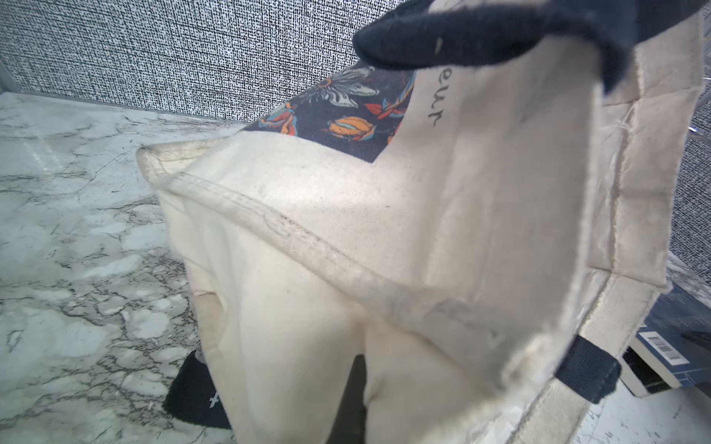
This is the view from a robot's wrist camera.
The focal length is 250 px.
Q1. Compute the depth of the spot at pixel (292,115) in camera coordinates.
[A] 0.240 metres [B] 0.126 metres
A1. [B]

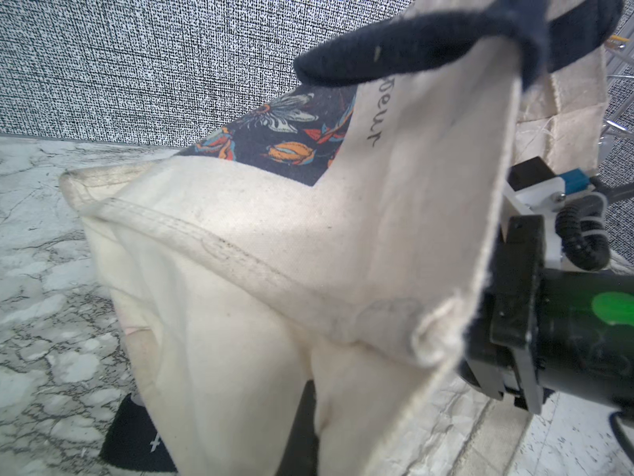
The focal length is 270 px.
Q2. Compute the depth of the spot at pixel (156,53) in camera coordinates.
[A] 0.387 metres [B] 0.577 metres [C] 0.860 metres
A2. [A]

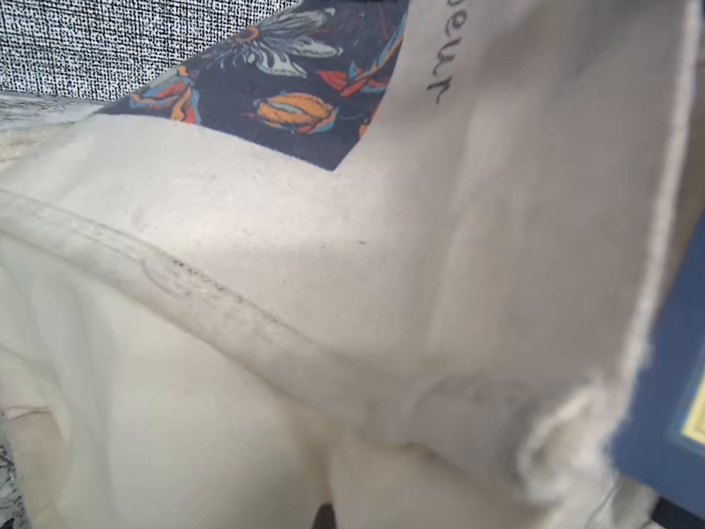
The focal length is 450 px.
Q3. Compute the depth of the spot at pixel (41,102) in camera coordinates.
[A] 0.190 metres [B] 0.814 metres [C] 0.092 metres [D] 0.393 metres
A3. [D]

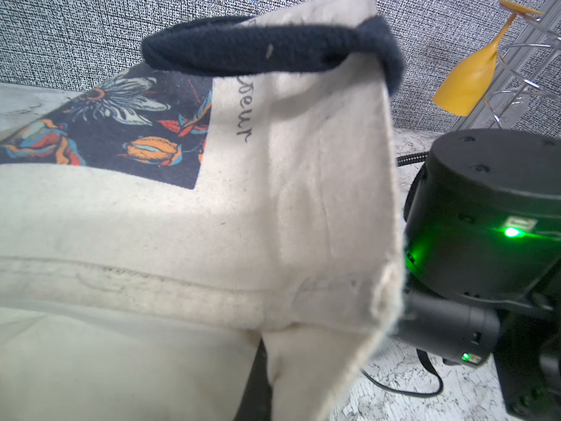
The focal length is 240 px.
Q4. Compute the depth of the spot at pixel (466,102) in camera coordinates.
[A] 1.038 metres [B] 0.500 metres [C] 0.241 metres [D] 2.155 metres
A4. [B]

